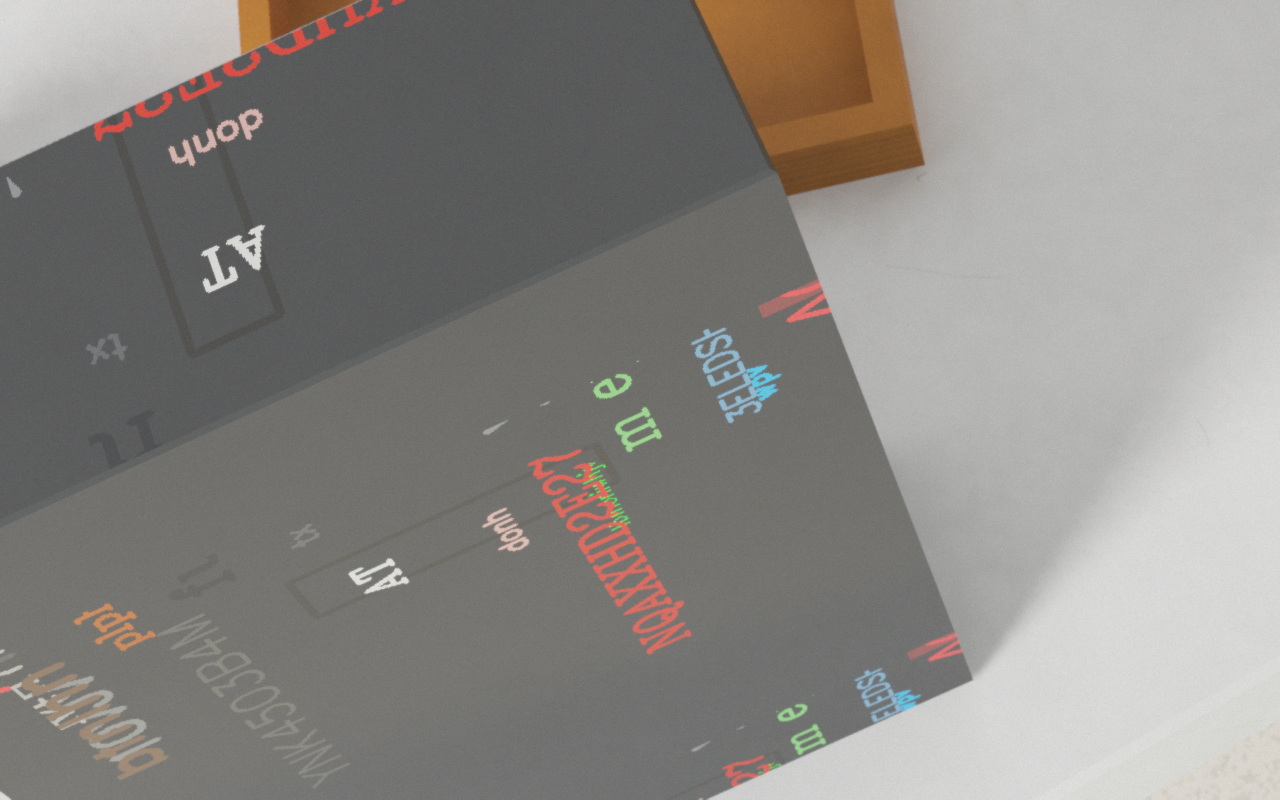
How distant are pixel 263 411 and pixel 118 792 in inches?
4.35

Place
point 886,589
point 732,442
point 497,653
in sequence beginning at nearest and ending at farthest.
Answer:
point 732,442
point 497,653
point 886,589

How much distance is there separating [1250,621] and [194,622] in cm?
22.8

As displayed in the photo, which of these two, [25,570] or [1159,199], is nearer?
[25,570]

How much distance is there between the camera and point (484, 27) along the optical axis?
44.5 centimetres

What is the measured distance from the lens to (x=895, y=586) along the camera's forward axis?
551mm

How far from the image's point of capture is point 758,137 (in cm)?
42.6

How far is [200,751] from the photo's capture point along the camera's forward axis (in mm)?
507

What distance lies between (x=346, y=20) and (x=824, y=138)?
210 millimetres

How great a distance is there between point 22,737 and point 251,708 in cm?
4.0

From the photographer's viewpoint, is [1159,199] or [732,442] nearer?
[732,442]

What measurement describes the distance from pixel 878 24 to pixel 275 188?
0.798 feet

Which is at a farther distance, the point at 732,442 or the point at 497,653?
the point at 497,653

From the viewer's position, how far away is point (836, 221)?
0.66 m

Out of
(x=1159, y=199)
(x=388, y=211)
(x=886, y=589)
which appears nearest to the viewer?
(x=388, y=211)

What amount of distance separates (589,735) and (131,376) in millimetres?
155

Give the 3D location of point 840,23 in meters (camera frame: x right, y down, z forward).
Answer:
(0.045, -0.085, 0.675)

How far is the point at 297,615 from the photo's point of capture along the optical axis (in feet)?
1.57

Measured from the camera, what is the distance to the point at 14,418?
0.43 m

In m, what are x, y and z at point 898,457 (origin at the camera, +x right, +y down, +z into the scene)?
(0.054, 0.012, 0.627)

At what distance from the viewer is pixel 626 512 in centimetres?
49.1

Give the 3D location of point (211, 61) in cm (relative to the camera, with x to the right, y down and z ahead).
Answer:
(-10.3, -8.1, 71.6)

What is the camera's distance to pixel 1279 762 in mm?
1517
